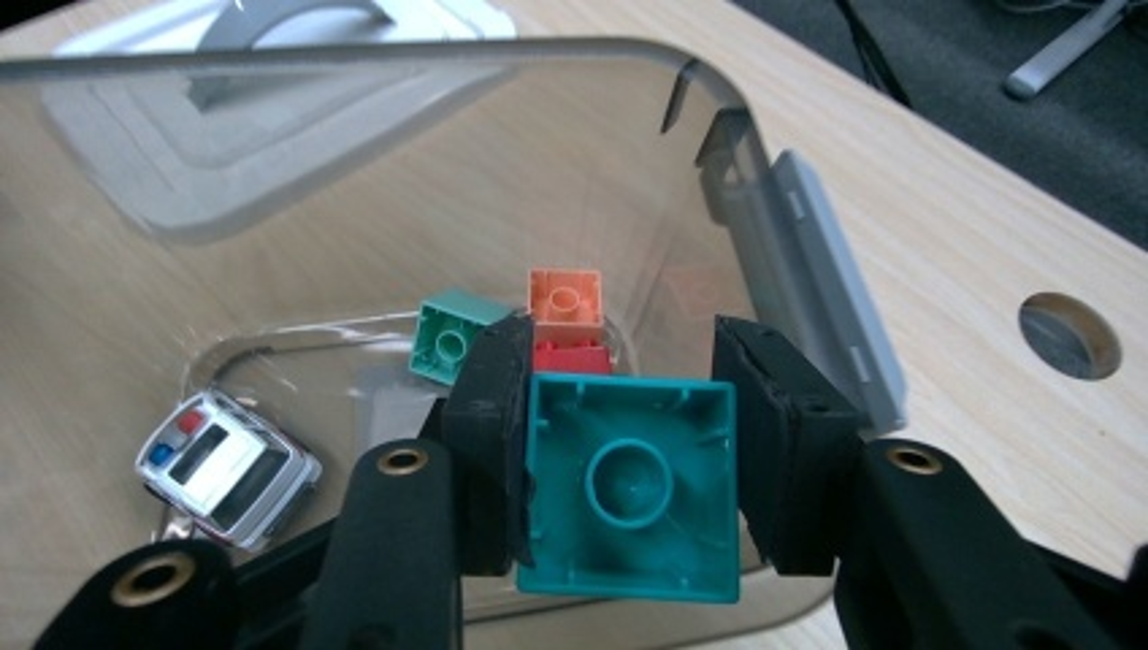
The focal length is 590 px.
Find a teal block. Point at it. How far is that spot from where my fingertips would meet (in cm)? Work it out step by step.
Where the fingertips would meet: pixel (619, 358), depth ≈ 11.2 cm
Teal block: pixel (632, 445), depth ≈ 8.4 cm
Forward = object depth − fingertip depth = 8.4 − 11.2 = -2.8 cm
Right of the fingertips ≈ 0.0 cm
Down from the fingertips ≈ 1.1 cm
Straight-line distance = √(forward² + right² + down²) = √((-2.8)² + 0.0² + 1.1²) = 3.0 cm
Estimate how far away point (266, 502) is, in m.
0.208
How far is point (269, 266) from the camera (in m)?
0.283
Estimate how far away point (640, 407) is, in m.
0.090
